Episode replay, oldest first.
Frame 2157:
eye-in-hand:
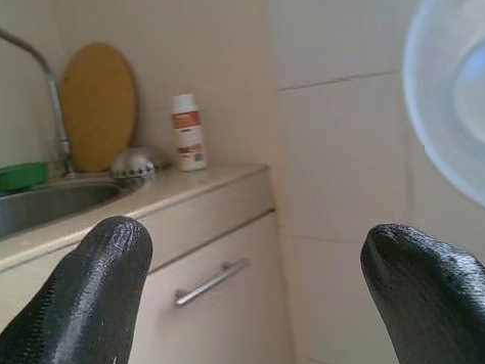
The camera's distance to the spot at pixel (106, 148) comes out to 94 cm.
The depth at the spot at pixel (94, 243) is 8 cm.
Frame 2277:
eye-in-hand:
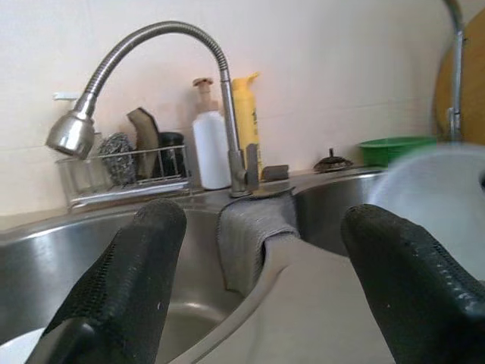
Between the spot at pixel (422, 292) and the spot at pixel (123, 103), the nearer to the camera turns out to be the spot at pixel (422, 292).
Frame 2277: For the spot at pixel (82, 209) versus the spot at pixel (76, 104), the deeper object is the spot at pixel (82, 209).
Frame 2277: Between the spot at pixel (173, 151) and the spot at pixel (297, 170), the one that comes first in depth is the spot at pixel (173, 151).
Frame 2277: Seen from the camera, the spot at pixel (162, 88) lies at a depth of 57 cm.
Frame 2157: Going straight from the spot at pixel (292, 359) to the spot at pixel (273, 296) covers 17 cm.
